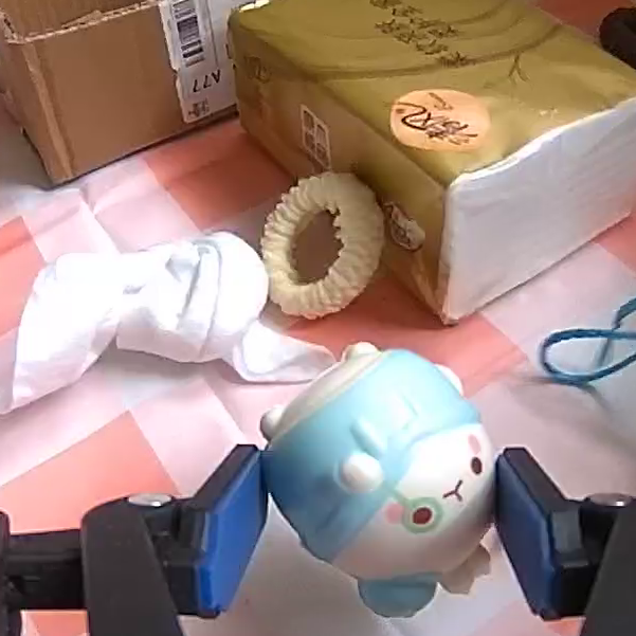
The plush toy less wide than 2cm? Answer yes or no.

No.

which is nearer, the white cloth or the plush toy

Should be the plush toy.

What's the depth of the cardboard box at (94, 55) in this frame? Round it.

27cm, roughly.

